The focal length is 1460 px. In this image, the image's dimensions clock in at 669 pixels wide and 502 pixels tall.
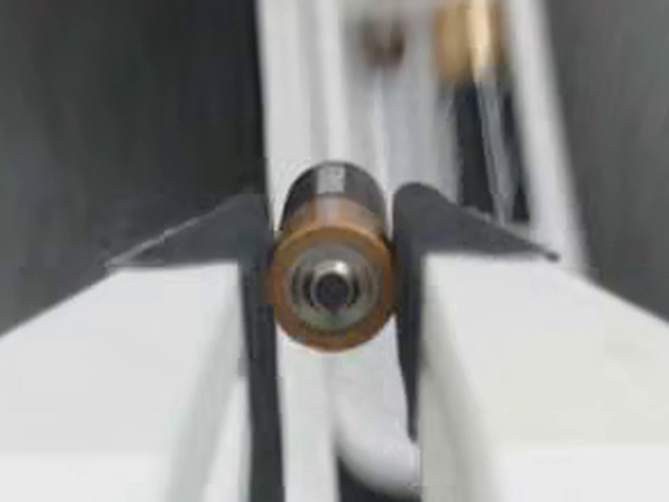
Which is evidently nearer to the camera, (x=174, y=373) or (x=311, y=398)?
(x=174, y=373)

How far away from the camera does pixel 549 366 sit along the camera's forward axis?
0.079 metres

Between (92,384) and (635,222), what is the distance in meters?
0.208

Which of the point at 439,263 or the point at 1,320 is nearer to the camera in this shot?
the point at 439,263

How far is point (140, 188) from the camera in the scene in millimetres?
283

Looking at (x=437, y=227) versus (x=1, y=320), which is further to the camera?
(x=1, y=320)

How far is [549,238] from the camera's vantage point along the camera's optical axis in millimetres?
248

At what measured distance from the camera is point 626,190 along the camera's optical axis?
276 millimetres

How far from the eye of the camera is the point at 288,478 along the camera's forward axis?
0.851ft

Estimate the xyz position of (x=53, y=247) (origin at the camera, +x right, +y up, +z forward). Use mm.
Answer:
(-54, 1, 279)

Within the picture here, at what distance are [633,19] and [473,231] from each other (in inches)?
7.60

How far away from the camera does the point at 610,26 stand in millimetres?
290

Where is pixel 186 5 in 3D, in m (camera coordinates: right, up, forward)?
(-0.030, 0.050, 0.298)

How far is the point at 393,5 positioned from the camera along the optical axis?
0.888 feet

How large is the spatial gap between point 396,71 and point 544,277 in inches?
6.89

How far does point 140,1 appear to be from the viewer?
0.299 meters

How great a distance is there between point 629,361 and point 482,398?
0.010 metres

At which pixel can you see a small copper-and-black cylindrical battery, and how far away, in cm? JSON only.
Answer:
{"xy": [334, 284], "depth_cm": 12.4}
